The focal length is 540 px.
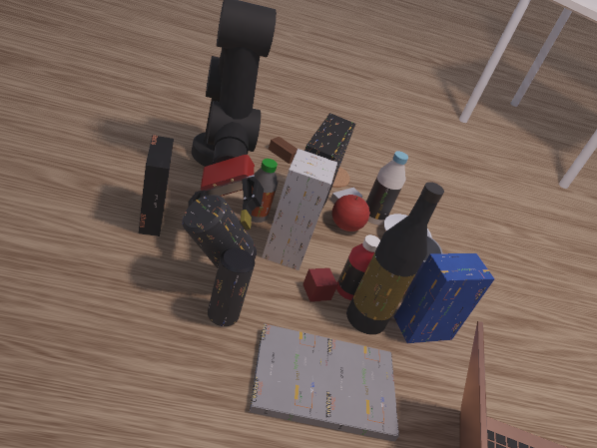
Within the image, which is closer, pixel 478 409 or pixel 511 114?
pixel 478 409

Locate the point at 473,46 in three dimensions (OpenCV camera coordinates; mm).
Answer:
(812, -823, 2471)

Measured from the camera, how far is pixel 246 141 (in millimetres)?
1006

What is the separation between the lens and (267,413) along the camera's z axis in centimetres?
77.2

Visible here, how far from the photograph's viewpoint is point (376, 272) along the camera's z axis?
87.3 centimetres

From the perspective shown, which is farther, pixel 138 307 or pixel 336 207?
pixel 336 207

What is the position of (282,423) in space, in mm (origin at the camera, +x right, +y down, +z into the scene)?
(-24, 287, 773)

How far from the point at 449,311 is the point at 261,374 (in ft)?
1.129

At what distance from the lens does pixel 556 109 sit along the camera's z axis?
83.26 inches

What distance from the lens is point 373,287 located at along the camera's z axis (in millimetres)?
887

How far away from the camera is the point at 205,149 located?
1.188 metres

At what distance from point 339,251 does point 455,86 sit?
1.191 metres

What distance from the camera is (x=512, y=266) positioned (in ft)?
3.997

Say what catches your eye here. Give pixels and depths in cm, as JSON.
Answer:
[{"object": "bottle", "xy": [270, 188], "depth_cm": 104.6}, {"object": "can", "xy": [231, 286], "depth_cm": 81.3}, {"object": "block", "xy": [283, 149], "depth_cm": 129.1}]

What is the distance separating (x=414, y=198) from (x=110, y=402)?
86.7 cm

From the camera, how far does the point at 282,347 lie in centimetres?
85.4

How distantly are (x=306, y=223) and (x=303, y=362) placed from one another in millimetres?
245

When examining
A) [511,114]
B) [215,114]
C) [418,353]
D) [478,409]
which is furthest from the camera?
[511,114]
